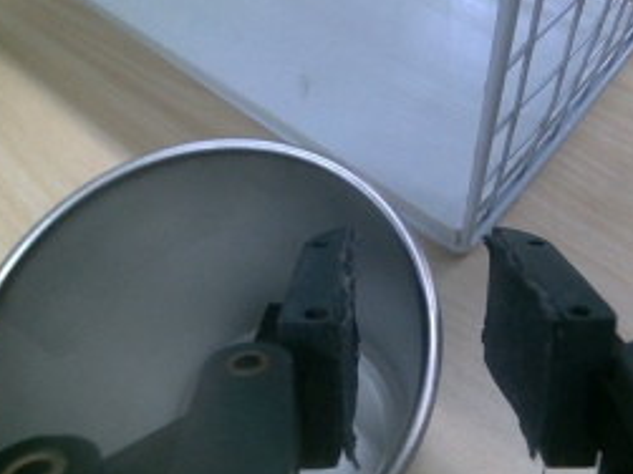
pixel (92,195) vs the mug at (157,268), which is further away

the mug at (157,268)

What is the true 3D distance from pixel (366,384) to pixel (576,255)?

9.4 centimeters

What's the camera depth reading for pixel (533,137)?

21.0 centimeters

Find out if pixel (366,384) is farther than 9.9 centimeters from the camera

yes

